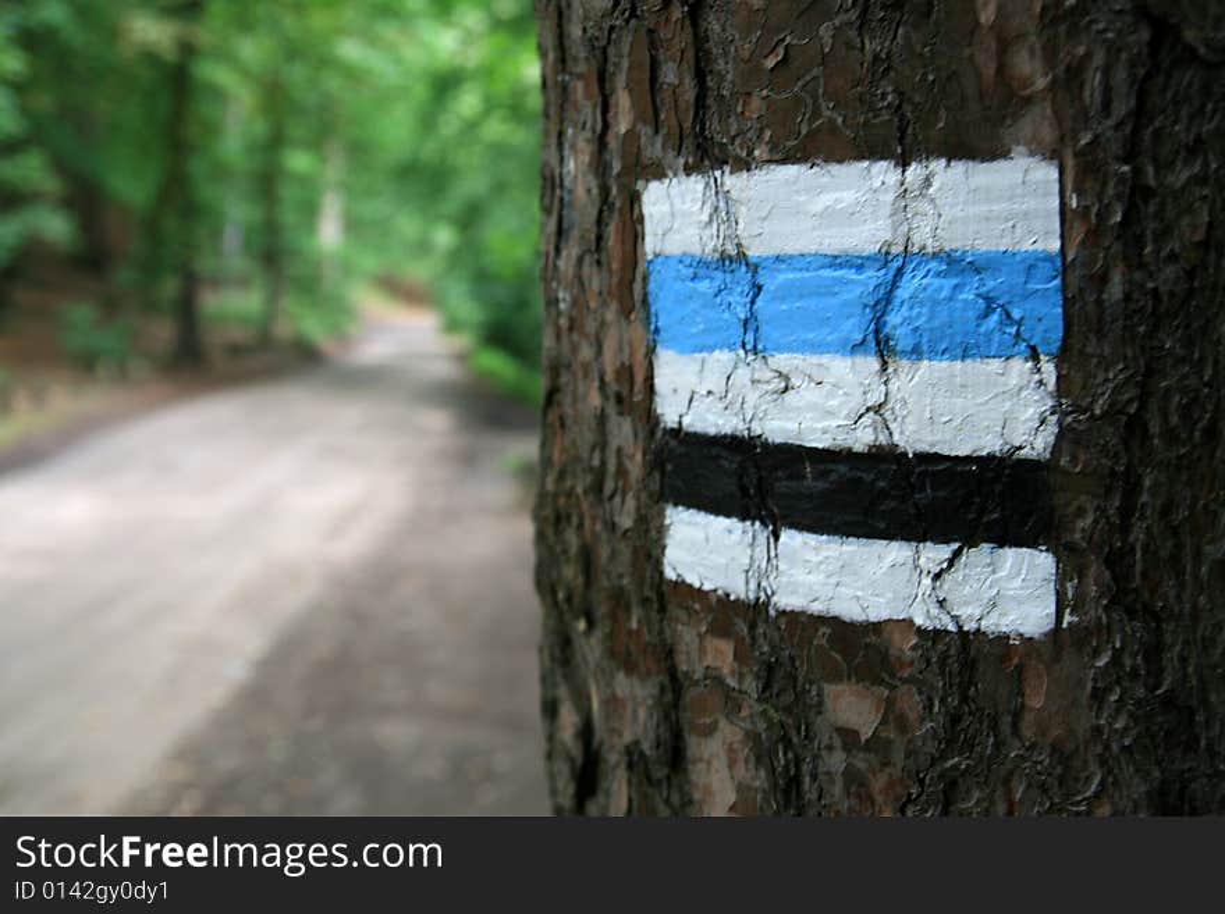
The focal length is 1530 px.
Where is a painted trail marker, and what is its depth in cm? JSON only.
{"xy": [863, 386], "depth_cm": 49.0}
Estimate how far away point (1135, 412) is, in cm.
47.4
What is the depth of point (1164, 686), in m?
0.486
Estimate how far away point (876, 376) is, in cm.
48.9
